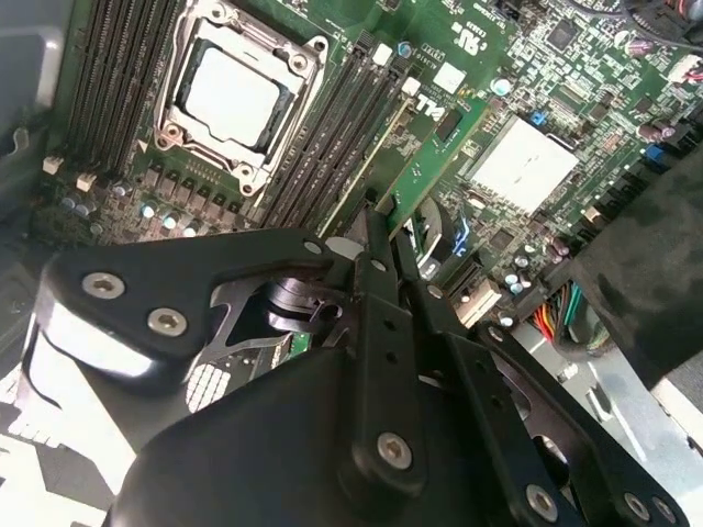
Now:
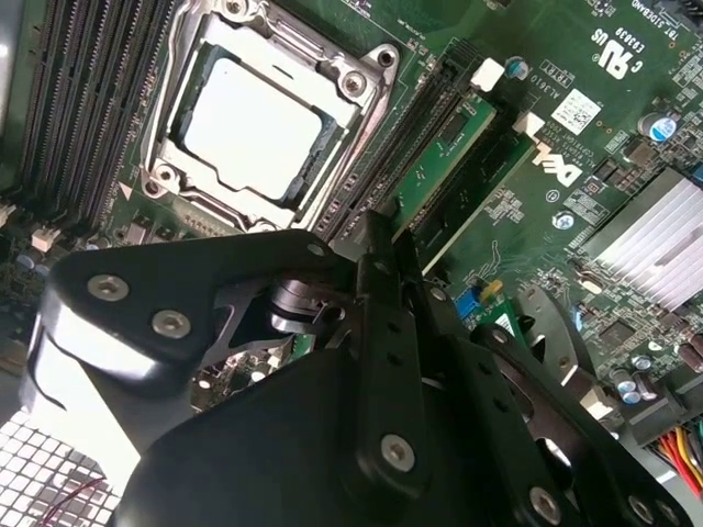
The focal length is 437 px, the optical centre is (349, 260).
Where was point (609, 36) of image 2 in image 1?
[462, 27]
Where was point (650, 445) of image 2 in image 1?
[528, 318]
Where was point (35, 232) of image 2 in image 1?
[79, 176]
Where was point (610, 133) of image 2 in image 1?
[473, 92]
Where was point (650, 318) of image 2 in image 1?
[523, 227]
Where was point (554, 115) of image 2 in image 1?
[435, 81]
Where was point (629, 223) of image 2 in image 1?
[491, 153]
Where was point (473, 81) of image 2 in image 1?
[374, 59]
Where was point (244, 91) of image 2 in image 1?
[225, 70]
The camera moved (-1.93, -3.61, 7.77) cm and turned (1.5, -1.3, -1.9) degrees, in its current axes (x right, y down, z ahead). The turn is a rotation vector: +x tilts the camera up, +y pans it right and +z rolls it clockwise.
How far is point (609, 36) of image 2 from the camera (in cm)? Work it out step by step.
In image 1: (462, 27)
Lens distortion: small
Corrected for the turn = (462, 27) rotated by (-1.5, 1.3, 1.9) degrees = (478, 44)
Shift in x = 478 − 609 = -131 px
Pixels from centre = 478 − 349 = 129 px
Depth = (focal length × move right − pixels from centre × move ahead) / shift = (437 × (-1.93) − 129 × 7.77) / (-131) = (-843.41 − 1002.33) / (-131) = -1845.74 / (-131) = 14.1 cm
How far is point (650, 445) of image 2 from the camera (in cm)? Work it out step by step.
In image 1: (528, 318)
Lens distortion: small
Corrected for the turn = (528, 318) rotated by (-1.5, 1.3, 1.9) degrees = (538, 336)
Shift in x = 538 − 650 = -112 px
Pixels from centre = 538 − 349 = 189 px
Depth = (focal length × move right − pixels from centre × move ahead) / shift = (437 × (-1.93) − 189 × 7.77) / (-112) = (-843.41 − 1468.53) / (-112) = -2311.94 / (-112) = 20.6 cm
